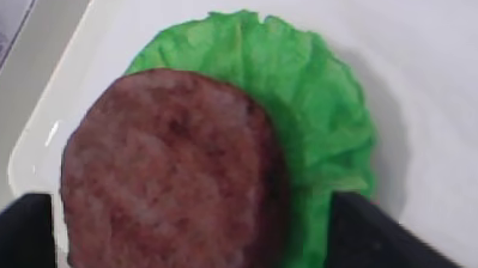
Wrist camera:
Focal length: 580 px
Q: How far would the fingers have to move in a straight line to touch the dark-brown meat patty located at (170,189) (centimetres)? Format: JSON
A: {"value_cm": 6.0}
